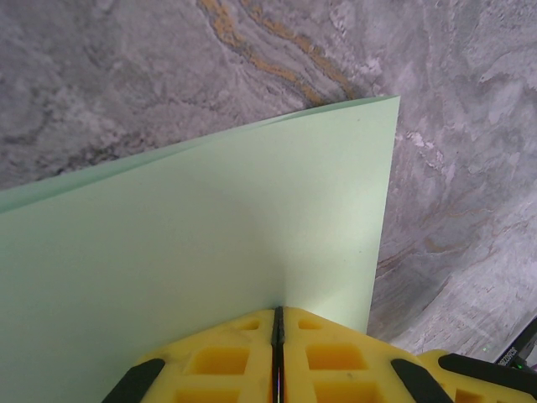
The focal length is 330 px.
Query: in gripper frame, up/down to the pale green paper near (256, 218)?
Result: Up by 3.7 cm.
